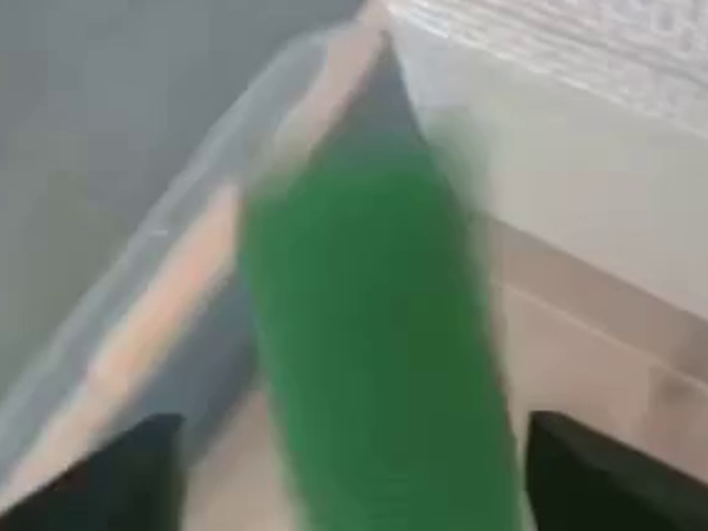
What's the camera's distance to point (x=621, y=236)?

Approximately 20.0 cm

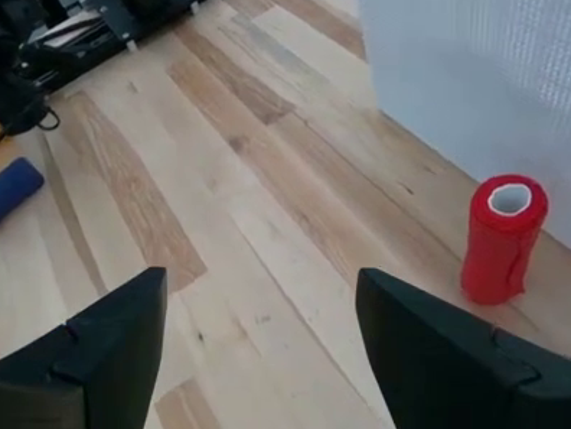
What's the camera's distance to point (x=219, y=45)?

Approximately 61.0 cm

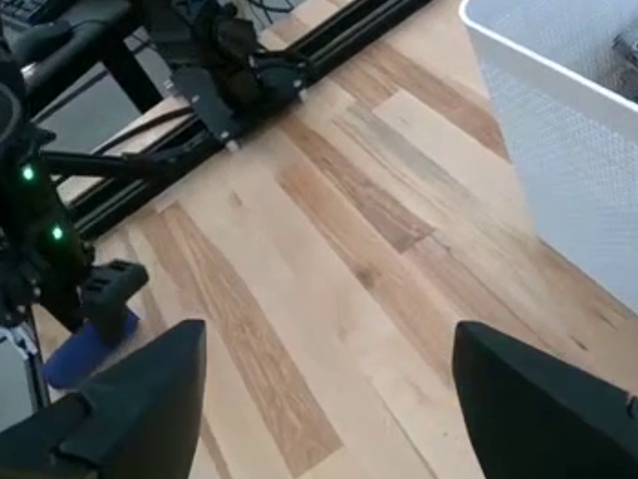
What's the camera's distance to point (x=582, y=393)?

Approximately 7.7 cm

